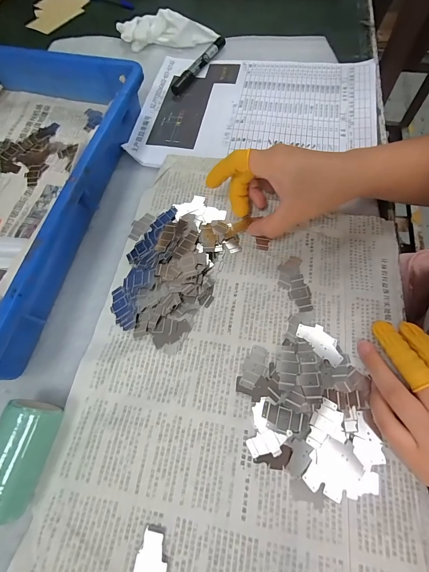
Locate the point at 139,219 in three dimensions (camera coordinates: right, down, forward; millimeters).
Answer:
(-82, -75, 312)

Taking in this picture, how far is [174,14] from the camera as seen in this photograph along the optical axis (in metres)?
0.39

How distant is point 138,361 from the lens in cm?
26.3

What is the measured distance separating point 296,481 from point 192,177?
0.953 ft

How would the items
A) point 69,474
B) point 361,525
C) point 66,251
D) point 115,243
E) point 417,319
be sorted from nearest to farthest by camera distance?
point 361,525 → point 69,474 → point 66,251 → point 115,243 → point 417,319

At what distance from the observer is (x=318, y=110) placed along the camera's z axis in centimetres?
34.0

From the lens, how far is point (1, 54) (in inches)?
12.94

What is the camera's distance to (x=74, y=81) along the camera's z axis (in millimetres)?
345

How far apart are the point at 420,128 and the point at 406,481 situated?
1.60 metres

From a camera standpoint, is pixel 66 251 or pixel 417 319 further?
pixel 417 319

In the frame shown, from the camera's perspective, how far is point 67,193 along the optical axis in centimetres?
24.7

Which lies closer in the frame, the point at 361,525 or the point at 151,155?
the point at 361,525

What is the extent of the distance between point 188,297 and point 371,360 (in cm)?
16.0

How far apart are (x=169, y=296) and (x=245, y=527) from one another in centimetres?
17.4

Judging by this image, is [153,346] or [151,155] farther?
[151,155]

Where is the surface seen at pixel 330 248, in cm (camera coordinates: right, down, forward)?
(11.5, -3.9, 28.2)

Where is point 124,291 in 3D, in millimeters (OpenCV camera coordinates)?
(-86, 3, 283)

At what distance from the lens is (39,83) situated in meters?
0.36

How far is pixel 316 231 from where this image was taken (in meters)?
0.28

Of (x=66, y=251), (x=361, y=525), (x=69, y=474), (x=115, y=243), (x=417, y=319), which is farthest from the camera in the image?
(x=417, y=319)

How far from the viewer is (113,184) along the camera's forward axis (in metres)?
0.33

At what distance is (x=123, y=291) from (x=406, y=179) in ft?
0.91

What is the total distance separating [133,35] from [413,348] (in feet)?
1.75
